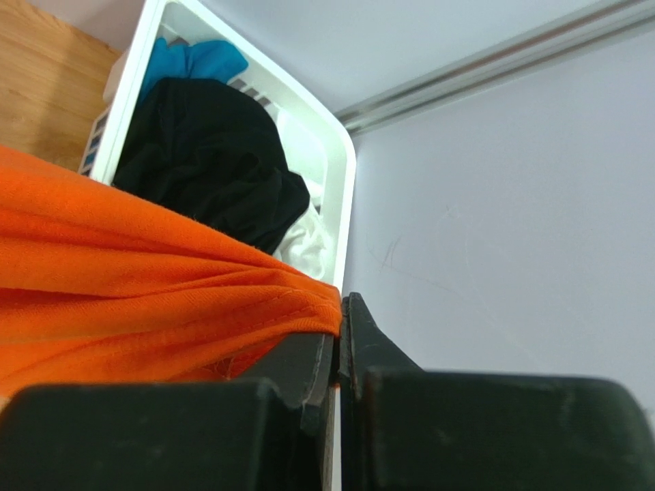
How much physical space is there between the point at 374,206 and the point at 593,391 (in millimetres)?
544

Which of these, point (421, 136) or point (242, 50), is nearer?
point (242, 50)

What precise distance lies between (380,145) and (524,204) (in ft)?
0.728

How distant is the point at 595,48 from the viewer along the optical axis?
417 millimetres

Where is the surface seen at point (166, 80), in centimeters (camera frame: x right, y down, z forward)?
(-14.7, -15.1, 40.3)

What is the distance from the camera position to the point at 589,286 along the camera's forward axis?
1.226 ft

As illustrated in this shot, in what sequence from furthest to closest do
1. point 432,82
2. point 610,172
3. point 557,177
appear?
1. point 432,82
2. point 557,177
3. point 610,172

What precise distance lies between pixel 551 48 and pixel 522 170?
12.3cm

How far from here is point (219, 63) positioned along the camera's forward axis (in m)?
0.450

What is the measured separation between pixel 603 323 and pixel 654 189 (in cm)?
12.0

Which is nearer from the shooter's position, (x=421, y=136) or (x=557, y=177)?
(x=557, y=177)

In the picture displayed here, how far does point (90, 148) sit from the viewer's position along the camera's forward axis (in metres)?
0.453

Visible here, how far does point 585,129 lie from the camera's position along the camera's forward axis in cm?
40.8

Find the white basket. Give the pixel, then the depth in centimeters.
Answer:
(342, 174), 59.9 centimeters

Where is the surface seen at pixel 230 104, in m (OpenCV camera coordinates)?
(-0.098, -0.142, 0.444)

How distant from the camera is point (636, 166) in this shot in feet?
1.218

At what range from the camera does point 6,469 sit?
0.102 ft

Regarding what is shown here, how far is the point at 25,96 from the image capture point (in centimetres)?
44.8
